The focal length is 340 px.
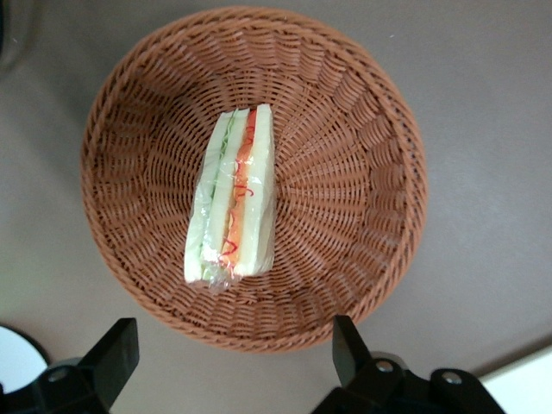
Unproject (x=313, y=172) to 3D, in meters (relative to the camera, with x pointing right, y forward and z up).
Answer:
(0.031, 0.300, 0.034)

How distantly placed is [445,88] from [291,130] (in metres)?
0.14

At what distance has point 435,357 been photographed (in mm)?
357

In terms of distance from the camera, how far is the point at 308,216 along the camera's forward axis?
311 millimetres

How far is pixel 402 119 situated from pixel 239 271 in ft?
0.53

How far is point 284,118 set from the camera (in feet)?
0.96

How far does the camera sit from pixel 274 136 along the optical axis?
298 mm

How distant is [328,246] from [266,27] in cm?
19.3

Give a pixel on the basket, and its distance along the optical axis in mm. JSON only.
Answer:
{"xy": [354, 190], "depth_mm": 303}

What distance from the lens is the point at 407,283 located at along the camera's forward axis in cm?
33.8

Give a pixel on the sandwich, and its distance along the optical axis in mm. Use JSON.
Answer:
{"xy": [232, 203], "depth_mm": 235}

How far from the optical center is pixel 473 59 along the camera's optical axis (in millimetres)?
279

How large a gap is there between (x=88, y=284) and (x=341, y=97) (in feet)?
1.12

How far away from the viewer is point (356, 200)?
0.31 m

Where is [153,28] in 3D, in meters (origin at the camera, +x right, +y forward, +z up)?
(-0.114, 0.303, 0.166)

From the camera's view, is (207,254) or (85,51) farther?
(85,51)

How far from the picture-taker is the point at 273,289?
1.124 ft

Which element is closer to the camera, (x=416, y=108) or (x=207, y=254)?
(x=207, y=254)

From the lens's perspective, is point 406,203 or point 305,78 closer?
point 406,203
